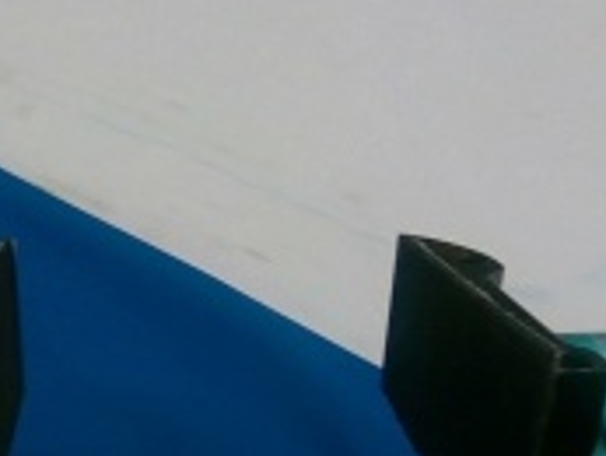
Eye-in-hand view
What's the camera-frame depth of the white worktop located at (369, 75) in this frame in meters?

approximately 0.299 metres

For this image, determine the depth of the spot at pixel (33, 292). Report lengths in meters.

approximately 0.206 metres

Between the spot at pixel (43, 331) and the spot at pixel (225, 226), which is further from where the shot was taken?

the spot at pixel (225, 226)

